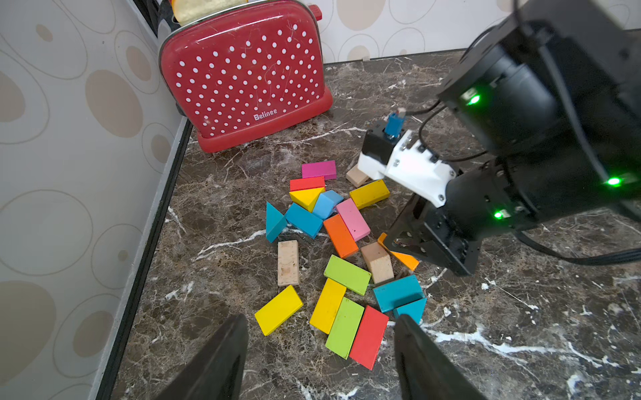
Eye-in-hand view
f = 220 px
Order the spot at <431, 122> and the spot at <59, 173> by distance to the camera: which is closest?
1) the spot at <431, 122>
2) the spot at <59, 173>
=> 2
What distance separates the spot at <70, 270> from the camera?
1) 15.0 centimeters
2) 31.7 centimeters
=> 2
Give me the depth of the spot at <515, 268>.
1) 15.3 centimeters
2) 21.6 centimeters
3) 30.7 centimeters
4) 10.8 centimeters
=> 3
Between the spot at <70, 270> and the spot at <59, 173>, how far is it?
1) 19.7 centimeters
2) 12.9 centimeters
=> 2
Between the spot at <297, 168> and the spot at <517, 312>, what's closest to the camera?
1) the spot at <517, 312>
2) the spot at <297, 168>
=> 1
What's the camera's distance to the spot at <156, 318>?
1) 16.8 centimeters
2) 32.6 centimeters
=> 2
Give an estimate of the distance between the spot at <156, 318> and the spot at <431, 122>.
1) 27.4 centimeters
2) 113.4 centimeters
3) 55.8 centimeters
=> 3
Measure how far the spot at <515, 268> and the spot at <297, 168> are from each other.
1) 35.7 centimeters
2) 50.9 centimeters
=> 1
